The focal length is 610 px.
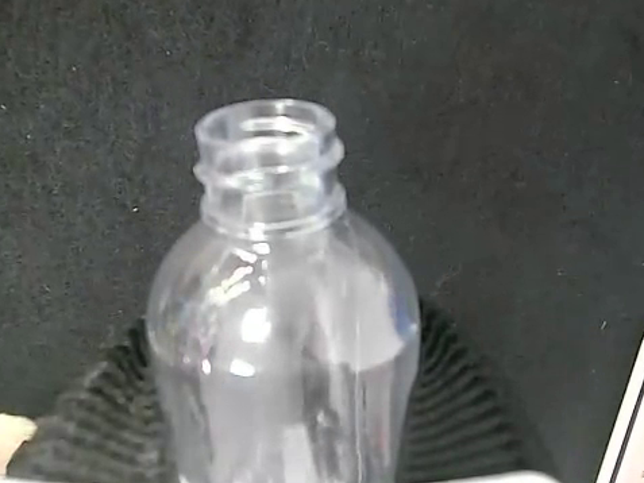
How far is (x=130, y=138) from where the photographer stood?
0.191 meters

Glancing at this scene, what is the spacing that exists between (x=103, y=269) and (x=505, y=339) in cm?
14.8

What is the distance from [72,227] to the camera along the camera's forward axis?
0.197 meters

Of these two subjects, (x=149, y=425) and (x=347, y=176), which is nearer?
(x=149, y=425)

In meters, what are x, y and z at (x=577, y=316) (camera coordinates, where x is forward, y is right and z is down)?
(0.234, 0.097, 0.028)

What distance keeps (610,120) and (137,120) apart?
15.8 cm

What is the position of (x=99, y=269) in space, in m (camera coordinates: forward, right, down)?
(0.203, -0.074, 0.009)

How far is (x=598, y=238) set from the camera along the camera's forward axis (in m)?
0.224

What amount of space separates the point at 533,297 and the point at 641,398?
0.066 meters

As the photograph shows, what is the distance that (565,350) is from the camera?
0.783 ft

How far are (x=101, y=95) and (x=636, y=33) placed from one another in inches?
6.83

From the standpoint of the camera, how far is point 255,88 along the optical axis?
0.191 meters

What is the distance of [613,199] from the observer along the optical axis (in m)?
0.220

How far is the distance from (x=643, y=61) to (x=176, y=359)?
185mm

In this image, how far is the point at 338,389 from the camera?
0.339 feet

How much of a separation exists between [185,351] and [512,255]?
0.150 metres

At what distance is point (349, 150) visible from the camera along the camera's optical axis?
0.202 meters

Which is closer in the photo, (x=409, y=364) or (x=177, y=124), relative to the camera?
(x=409, y=364)

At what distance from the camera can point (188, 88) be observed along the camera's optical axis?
0.189m

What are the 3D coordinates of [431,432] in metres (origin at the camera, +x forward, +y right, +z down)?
(0.094, 0.017, 0.029)

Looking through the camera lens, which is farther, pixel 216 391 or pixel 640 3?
pixel 640 3
